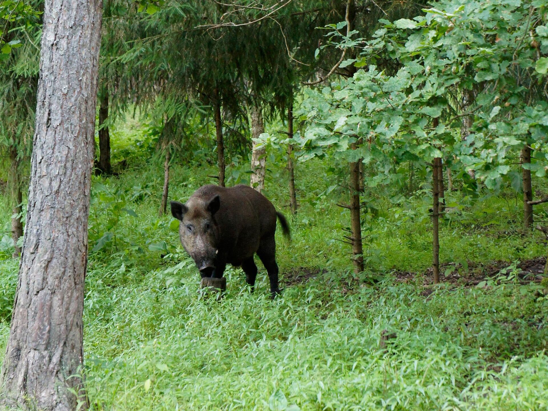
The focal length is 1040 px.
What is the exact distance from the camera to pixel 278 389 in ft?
25.6

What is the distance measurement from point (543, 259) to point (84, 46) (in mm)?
10528

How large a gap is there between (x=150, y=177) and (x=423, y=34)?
19655 mm

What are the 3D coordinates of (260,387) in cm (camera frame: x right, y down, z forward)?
(-10, 139, 797)

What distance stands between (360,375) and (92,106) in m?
3.15

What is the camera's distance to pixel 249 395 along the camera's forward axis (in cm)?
771

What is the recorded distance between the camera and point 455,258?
57.7ft

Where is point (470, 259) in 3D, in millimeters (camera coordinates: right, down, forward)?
(3337, 920, 17766)

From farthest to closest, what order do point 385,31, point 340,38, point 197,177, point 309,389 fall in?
point 197,177 > point 340,38 > point 385,31 > point 309,389

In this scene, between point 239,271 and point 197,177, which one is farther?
point 197,177

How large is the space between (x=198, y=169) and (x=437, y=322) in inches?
885

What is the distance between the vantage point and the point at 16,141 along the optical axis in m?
18.7

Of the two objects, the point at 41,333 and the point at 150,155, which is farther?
the point at 150,155

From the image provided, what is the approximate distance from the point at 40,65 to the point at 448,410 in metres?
4.31

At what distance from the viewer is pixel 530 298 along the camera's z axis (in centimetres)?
1204

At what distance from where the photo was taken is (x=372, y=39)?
15500 mm

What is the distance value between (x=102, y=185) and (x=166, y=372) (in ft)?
31.2

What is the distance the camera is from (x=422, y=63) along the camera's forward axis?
10984 millimetres

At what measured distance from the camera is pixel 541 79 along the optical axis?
783 centimetres

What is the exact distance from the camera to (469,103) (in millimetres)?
15336

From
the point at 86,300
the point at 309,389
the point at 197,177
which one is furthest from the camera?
the point at 197,177

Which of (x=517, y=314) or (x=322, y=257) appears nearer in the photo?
(x=517, y=314)

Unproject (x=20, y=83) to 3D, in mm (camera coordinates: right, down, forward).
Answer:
(-4738, -2285, 19516)
